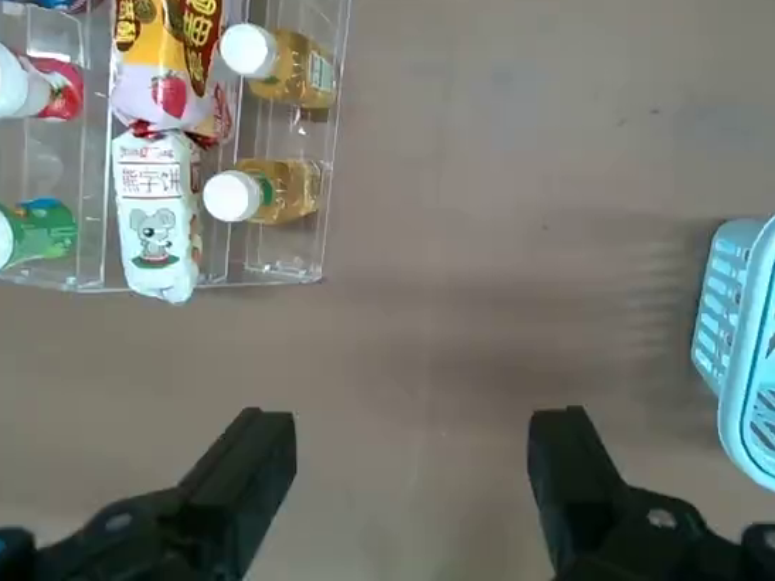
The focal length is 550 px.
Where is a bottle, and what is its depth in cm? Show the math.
Position in the image: (286, 70)
Edges: (271, 98), (286, 32)
Size in the image = √((286 - 271)² + (98 - 32)²) = 68 px
Real size ≈ 6.0 cm
Depth = focal length · real size / size in the image = 550 · 6.0 / 68 = 48.5 cm
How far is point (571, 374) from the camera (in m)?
0.603
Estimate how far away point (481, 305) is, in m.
0.600
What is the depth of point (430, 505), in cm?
63.5
